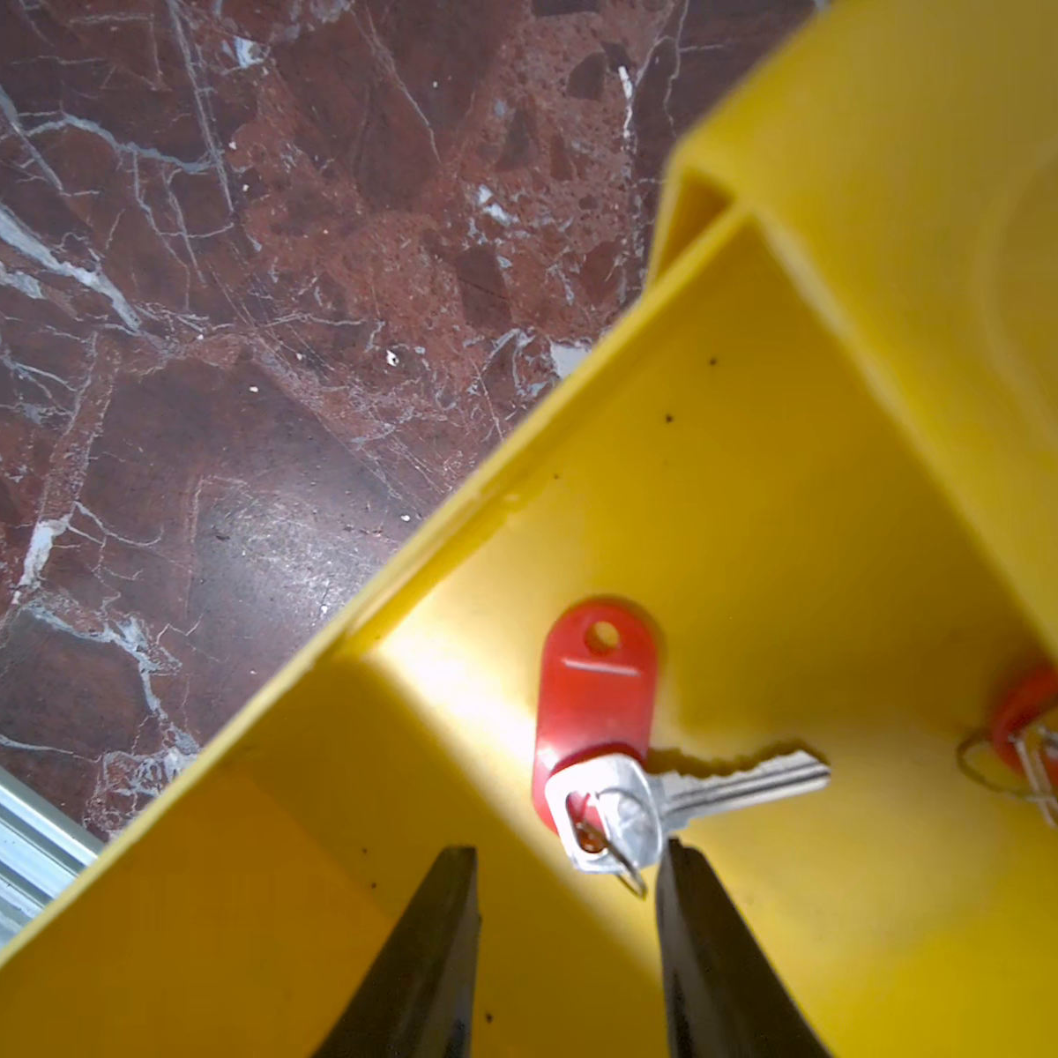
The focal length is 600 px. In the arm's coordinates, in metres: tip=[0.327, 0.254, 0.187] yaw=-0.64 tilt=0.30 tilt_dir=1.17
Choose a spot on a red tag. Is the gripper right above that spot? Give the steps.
Red tag: pixel (599, 648)
Where the gripper would land: (577, 790)
Offset right in the image ≈ 0.004 m
Offset up in the image ≈ 0.027 m
Image right, in the arm's axes = (cos(yaw), sin(yaw)) = (cos(-0.64), sin(-0.64)) = (0.802, -0.597)
Image up, in the arm's axes = (-sin(yaw), cos(yaw)) = (0.597, 0.802)
Move = offset right · image right + offset up · image up = 0.004 · (0.802, -0.597) + 0.027 · (0.597, 0.802) = (0.019, 0.019) m
Goal = tip + move = (0.327, 0.254) + (0.019, 0.019) = (0.346, 0.273) m
Length of the move = √(0.019² + 0.019²) = 0.027 m
Lined up (within 0.02 m)? 0.027 ≥ 0.02, so no
